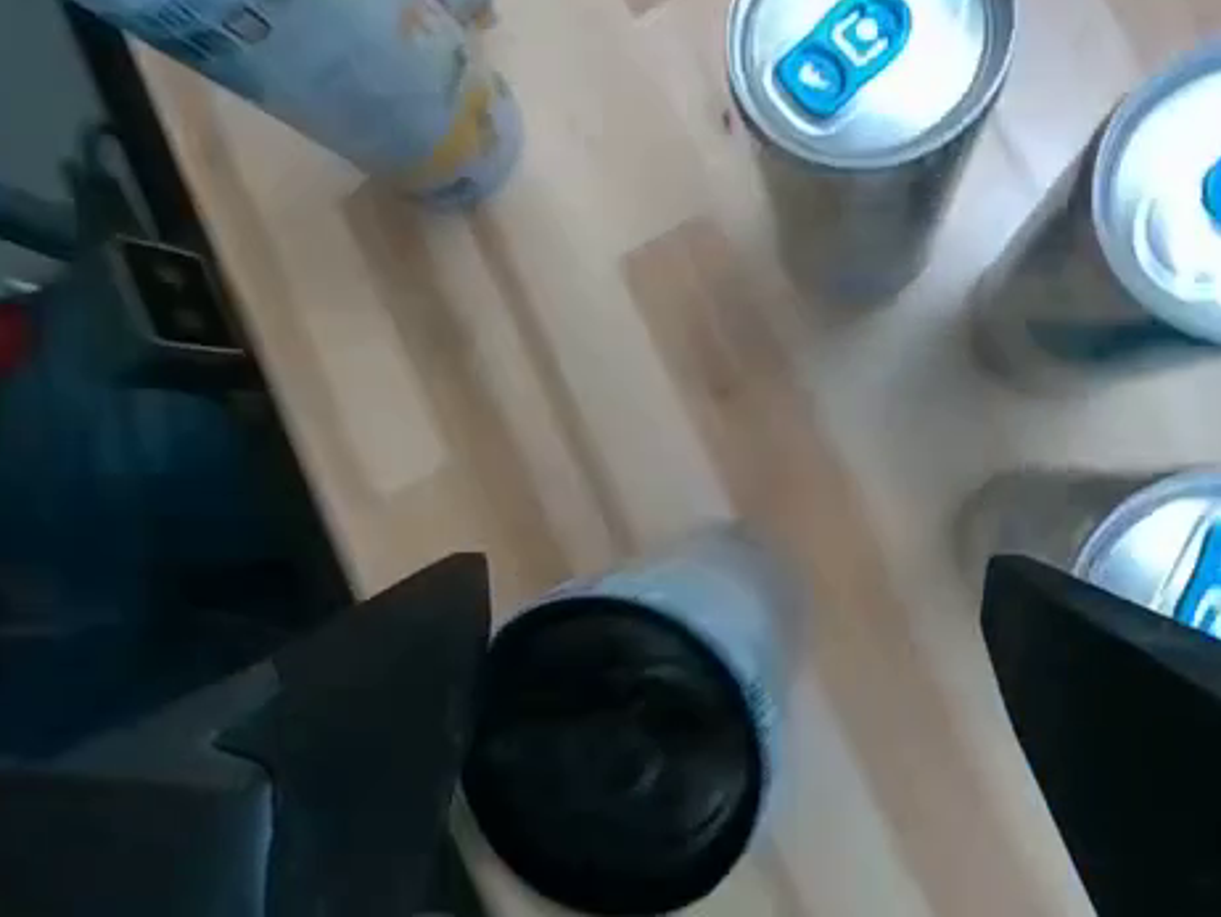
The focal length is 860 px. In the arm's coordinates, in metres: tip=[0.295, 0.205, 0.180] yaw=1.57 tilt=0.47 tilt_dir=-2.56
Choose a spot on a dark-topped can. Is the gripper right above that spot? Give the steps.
Dark-topped can: at (622, 733)
Going straight down, the gripper lands at: (837, 522)
Gap right in the picture ~ -0.022 m
Gap up in the picture ~ -0.025 m
Picture right, in the arm's axes = (cos(yaw), sin(yaw)) = (cos(1.57), sin(1.57)) = (0.001, 1.000)
Picture up, in the arm's axes = (-sin(yaw), cos(yaw)) = (-1.000, 0.001)
Move = gap right * picture right + gap up * picture up = -0.022 * (0.001, 1.000) + (-0.025) * (-1.000, 0.001) = (0.025, -0.022) m
Goal = tip + move = (0.295, 0.205) + (0.025, -0.022) = (0.320, 0.183) m
Distance to move = sqrt(0.025**2 + (-0.022)**2) = 0.033 m
Lined up (within 0.02 m)? 0.033 >= 0.02, so no
